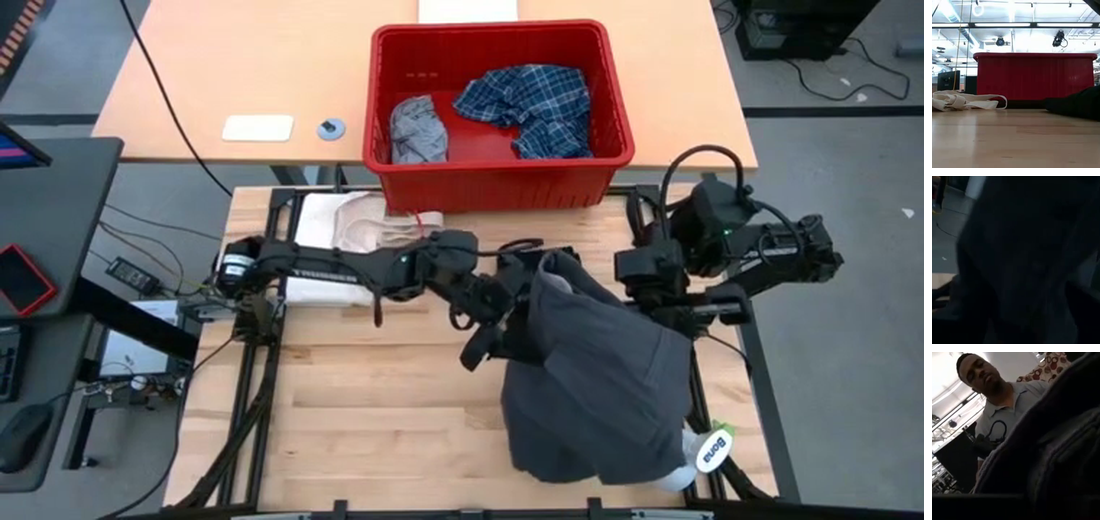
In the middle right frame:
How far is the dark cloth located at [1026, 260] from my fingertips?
approx. 2.9 cm

